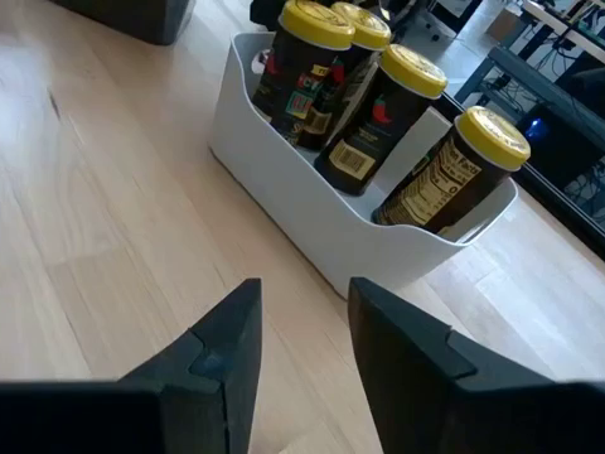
### how far is the point at x=466, y=59 from the point at x=114, y=19 in real life
Report lengths in m. Return JSON.
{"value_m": 3.996}

### Between the point at x=255, y=416 and the point at x=0, y=88, what's the distance? Report lengths in m. Return JSON.
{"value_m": 0.264}

### For this image, determine the depth of the point at x=255, y=416. Report lengths in m. Return JSON.
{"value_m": 0.196}

### Which of the point at x=56, y=106 or the point at x=466, y=59 is the shorter distance from the camera? Return JSON.
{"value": "point at x=56, y=106"}

### How far does the camera sit from the point at x=502, y=44? Report lengths in m. Return JSON.
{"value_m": 3.214}

### Need the camera-distance difference: the point at x=114, y=19 minus the point at x=0, y=88. Report lengths in m. Return JSON.
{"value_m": 0.098}

### Depth reading at the point at x=454, y=27? Report lengths in m. Return JSON.
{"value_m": 3.990}

